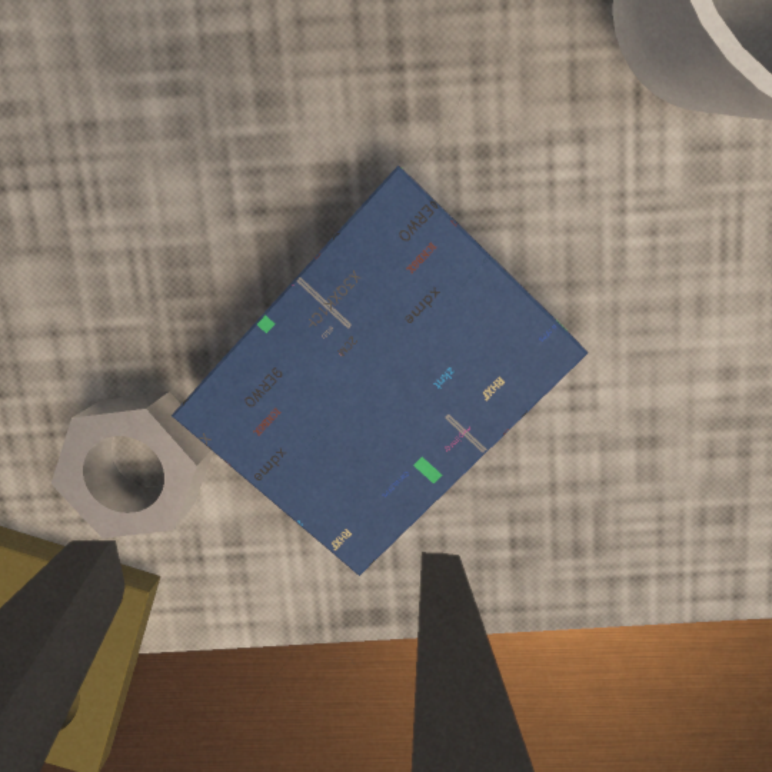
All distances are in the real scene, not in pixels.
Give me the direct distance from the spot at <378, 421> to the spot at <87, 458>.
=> 0.090 metres
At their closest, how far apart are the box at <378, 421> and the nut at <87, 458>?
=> 0.007 metres
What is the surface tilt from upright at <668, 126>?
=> 90°
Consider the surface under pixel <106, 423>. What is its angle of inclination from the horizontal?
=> 0°
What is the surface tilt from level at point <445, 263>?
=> 0°
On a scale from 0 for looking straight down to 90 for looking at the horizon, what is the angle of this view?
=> 15°
